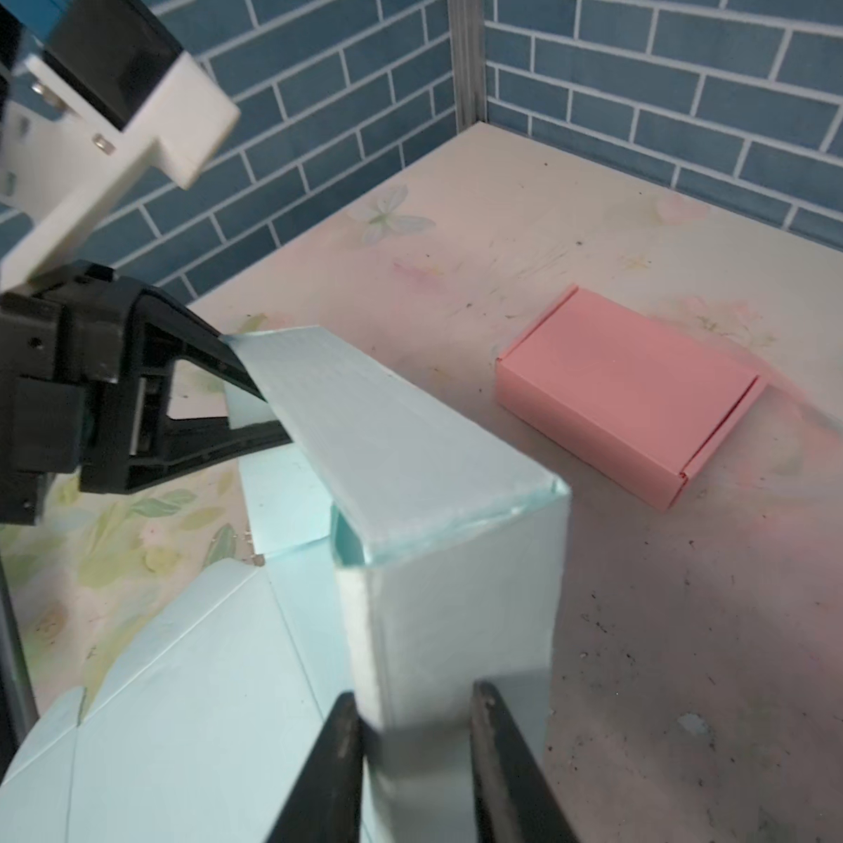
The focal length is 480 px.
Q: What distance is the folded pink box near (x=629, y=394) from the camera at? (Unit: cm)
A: Close to 32.9 cm.
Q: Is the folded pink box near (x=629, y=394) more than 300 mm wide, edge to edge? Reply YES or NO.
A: NO
